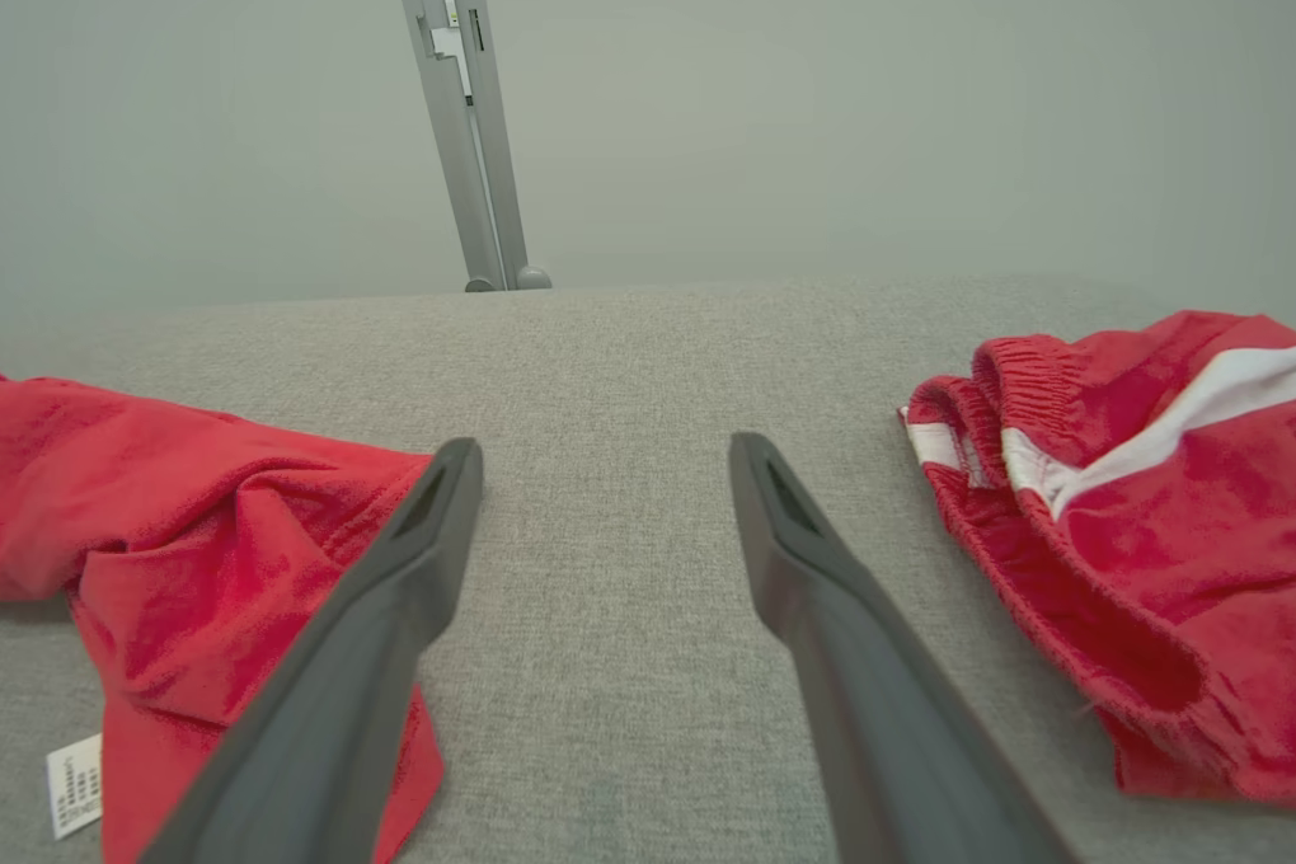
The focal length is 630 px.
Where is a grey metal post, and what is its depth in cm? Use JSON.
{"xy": [463, 116], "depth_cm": 63.2}
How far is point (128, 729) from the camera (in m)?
0.168
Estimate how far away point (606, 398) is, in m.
0.292
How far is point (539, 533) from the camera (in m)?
0.228
